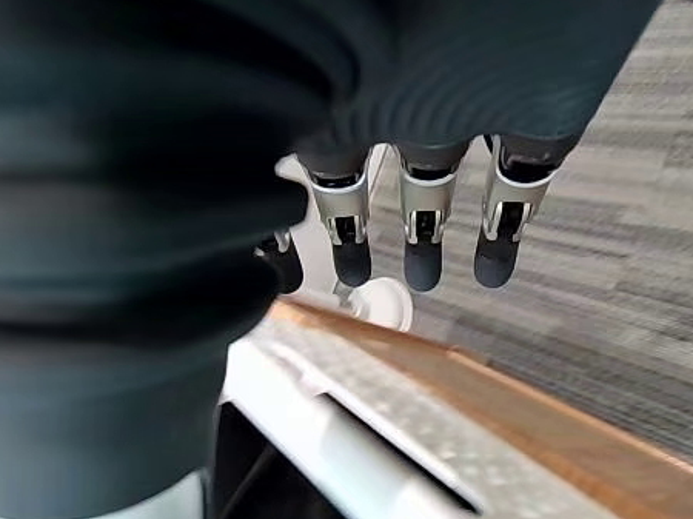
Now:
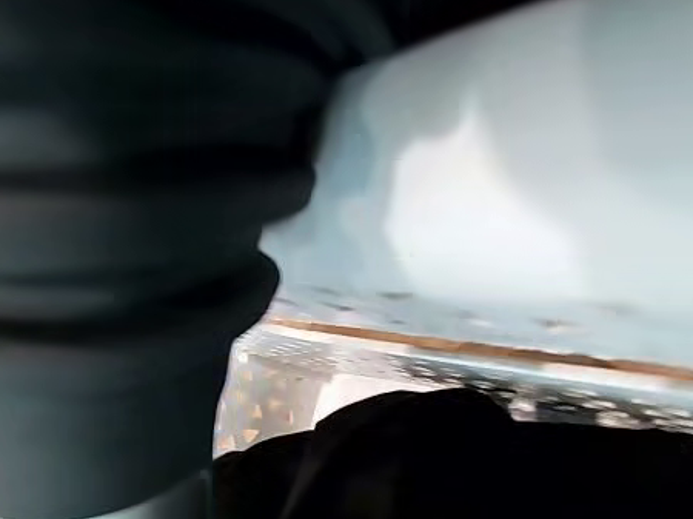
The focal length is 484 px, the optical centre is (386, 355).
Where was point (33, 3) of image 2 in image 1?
on the gripper
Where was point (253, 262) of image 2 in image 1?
on the gripper
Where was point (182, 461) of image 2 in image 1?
on the gripper
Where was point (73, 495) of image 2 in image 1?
on the gripper
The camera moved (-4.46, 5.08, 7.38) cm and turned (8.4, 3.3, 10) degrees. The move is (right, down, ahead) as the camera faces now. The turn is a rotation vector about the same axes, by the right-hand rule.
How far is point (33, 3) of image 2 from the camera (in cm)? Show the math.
Same point in image 1: it moves with the camera, so can't triangulate
Depth by eye ≈ 3.5 cm
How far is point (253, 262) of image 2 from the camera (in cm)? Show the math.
Same point in image 1: it moves with the camera, so can't triangulate
Depth by eye ≈ 6.8 cm
